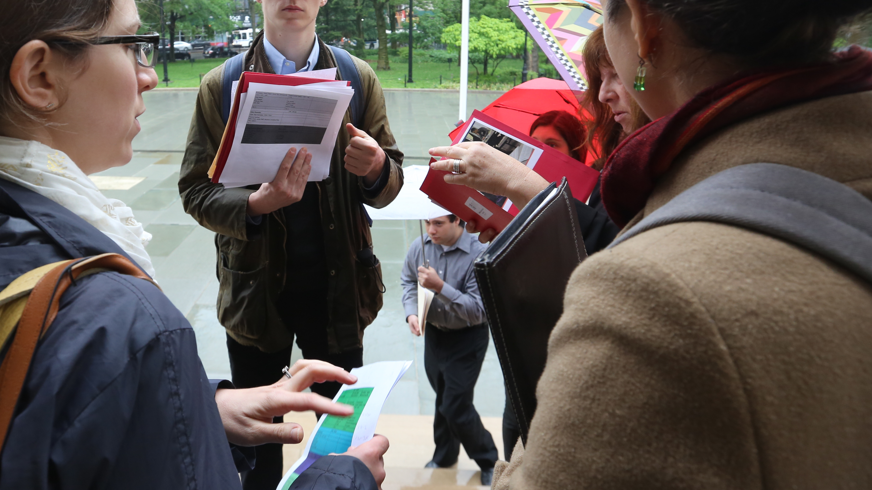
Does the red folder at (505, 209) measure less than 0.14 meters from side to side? No
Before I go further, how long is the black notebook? Looks like 0.262 meters.
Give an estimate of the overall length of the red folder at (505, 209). It measures roughly 0.291 meters.
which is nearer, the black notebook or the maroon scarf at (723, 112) The maroon scarf is closer.
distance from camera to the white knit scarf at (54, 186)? 0.776 meters or so.
